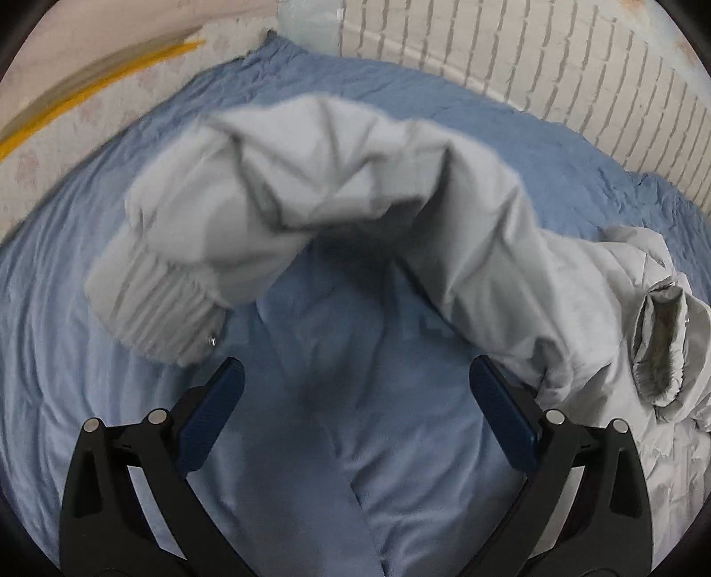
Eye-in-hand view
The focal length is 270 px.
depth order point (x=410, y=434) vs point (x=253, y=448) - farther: point (x=410, y=434)
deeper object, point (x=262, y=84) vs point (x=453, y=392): point (x=262, y=84)
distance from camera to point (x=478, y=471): 15cm
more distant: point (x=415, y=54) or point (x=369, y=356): point (x=415, y=54)
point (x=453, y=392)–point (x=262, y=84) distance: 85cm
